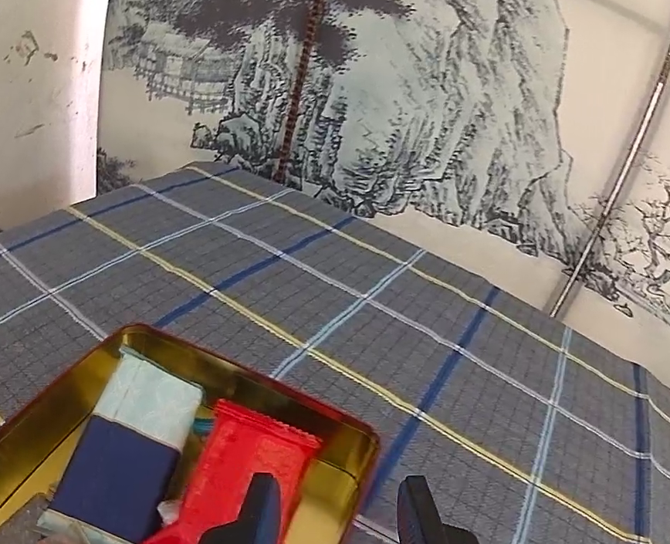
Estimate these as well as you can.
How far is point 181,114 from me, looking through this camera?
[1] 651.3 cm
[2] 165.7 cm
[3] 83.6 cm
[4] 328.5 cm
3
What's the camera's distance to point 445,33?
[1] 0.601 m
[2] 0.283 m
1
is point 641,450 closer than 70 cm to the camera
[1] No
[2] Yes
2
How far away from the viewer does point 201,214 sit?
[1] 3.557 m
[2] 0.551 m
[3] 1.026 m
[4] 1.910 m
2
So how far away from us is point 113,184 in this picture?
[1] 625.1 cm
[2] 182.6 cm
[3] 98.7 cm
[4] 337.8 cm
3
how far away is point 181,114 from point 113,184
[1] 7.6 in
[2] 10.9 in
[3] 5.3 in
2
